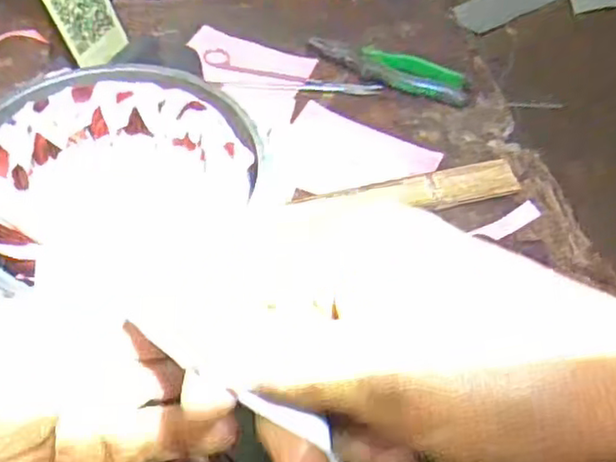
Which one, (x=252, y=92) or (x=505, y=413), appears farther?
(x=252, y=92)

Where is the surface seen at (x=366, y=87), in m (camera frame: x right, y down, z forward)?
(0.067, -0.165, 0.756)

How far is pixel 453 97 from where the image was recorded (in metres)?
0.736

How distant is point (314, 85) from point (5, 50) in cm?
36.7

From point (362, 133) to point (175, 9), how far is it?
12.88 inches

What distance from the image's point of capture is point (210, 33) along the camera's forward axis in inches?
31.26

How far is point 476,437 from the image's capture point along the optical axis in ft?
0.539

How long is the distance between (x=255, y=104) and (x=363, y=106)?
122mm

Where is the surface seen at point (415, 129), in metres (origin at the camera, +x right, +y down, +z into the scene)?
(0.119, -0.112, 0.725)

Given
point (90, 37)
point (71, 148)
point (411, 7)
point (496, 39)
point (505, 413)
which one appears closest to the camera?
point (505, 413)

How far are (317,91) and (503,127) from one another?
0.213m

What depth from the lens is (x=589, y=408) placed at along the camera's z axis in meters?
0.162

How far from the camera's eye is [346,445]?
0.661 feet

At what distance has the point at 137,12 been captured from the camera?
2.707 ft

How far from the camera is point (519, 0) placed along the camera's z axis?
6.804ft

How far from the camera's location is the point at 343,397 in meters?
0.174

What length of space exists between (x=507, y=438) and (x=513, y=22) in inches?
81.74

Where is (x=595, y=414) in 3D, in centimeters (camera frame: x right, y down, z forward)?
(7.1, 4.5, 16.2)

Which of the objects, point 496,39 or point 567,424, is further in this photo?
point 496,39

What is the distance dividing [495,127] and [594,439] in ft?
1.998

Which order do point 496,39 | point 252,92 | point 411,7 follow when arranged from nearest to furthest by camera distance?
point 252,92 → point 411,7 → point 496,39

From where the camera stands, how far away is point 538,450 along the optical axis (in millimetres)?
163

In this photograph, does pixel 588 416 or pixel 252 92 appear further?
pixel 252 92
